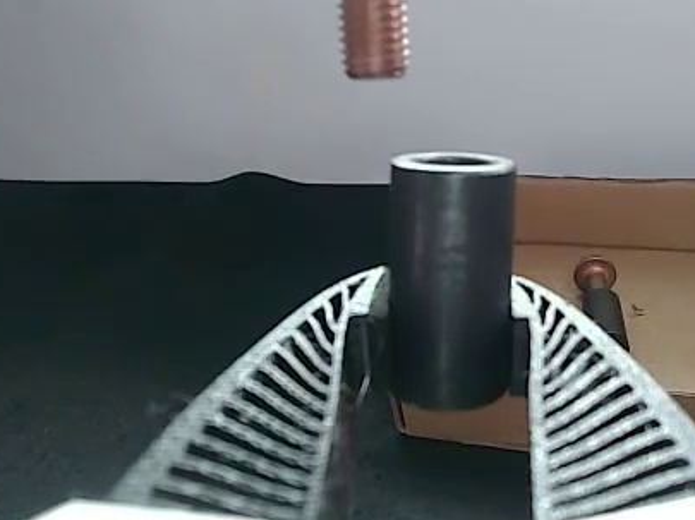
<question>I'm curious how long the black sleeve is.</question>
<answer>39 mm</answer>
<question>width of the black sleeve?</question>
<answer>19 mm</answer>
<question>What's the distance from my viewpoint to the black sleeve?</question>
<answer>114 mm</answer>
